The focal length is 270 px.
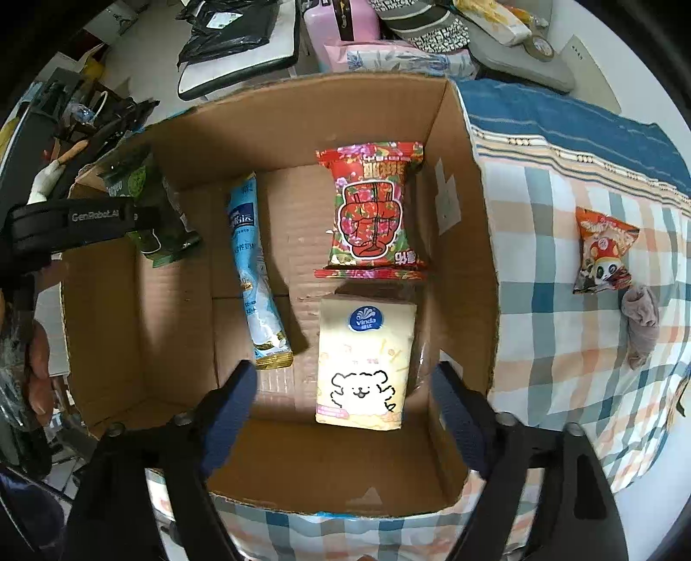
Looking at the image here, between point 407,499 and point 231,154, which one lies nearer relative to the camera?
point 407,499

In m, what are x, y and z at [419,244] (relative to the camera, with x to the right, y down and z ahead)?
(0.060, -0.039, 0.206)

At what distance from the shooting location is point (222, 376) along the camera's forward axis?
0.789 feet

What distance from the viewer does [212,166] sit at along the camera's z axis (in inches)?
7.91

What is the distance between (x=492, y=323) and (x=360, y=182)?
137 mm

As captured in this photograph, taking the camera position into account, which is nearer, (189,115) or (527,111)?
(189,115)

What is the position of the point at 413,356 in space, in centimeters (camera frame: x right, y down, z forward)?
(5.8, 5.4, 21.7)

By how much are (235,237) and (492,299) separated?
0.650 ft

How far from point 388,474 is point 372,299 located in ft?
0.410

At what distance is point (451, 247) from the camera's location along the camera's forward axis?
0.162m

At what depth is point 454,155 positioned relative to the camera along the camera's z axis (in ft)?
0.436

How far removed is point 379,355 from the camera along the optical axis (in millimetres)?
171

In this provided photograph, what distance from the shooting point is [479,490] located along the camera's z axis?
217mm

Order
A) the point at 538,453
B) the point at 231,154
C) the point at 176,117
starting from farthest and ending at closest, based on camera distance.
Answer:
the point at 231,154, the point at 176,117, the point at 538,453

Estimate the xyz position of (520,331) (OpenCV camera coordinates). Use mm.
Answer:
(163, 36, 208)

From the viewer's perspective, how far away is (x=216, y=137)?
0.159 meters

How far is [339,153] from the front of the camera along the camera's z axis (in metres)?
0.191

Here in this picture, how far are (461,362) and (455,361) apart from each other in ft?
0.035

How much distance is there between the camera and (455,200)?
14.3 centimetres

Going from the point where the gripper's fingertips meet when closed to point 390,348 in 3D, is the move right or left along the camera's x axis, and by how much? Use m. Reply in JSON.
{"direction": "right", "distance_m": 0.029}

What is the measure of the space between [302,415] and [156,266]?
0.730ft

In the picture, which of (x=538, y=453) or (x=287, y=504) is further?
(x=287, y=504)

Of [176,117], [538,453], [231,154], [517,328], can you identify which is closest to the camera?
[538,453]

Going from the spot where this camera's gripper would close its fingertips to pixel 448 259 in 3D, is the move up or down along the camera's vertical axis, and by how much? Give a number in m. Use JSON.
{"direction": "up", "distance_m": 0.059}

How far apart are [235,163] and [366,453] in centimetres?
26.8

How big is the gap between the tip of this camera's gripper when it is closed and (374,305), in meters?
0.055

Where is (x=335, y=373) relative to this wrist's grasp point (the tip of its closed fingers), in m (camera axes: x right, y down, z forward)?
(-0.007, 0.018, 0.047)
